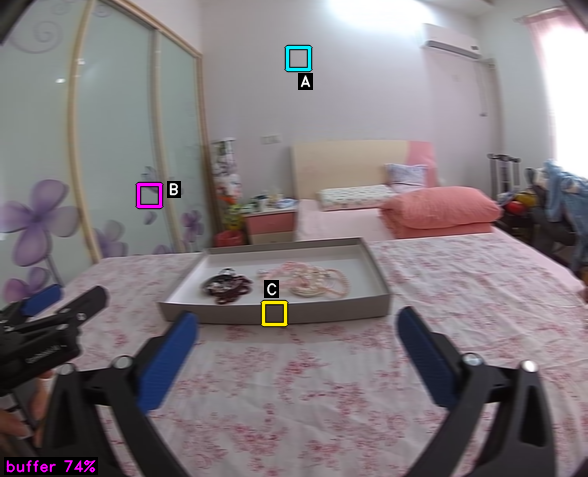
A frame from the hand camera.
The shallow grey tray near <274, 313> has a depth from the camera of 28 centimetres.
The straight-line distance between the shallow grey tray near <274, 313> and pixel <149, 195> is 148 centimetres.
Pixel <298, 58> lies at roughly 191 centimetres from the camera.
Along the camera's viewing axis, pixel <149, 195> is 137 centimetres out.
